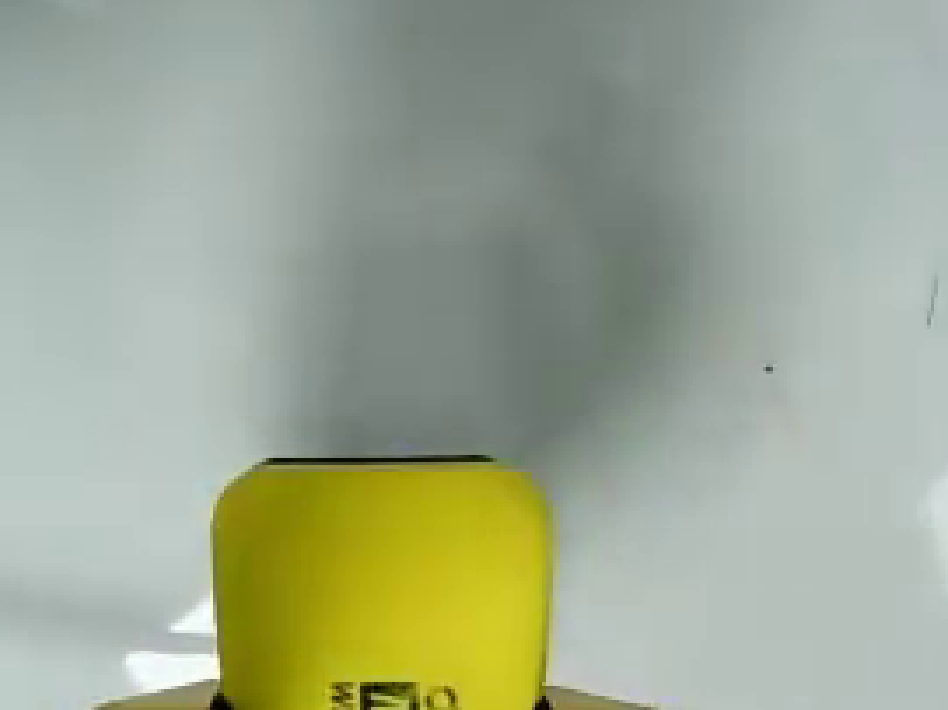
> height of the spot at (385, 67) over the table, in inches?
About 0.0 in.
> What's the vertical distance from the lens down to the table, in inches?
About 7.1 in.
